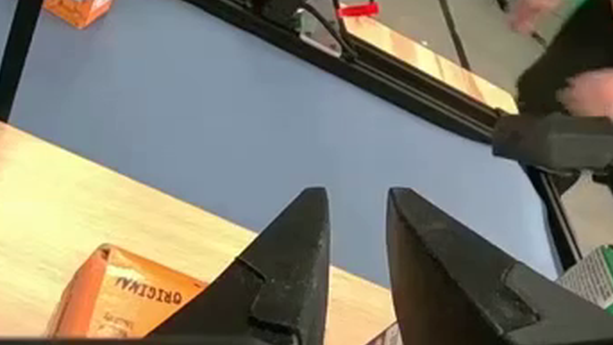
**In the actual world, the spot at pixel [588, 261] is how far from the spot at pixel [352, 83] in cm? Roughly is fine. Number only.**
37

**Tell me how far into the scene the orange box at [127, 294] sits, measured from the camera. Answer in cm. Roughly is fine. Number only.**
15

**Which is the more faraway one, the spot at pixel [424, 120] or the spot at pixel [152, 201]?**
spot at pixel [424, 120]

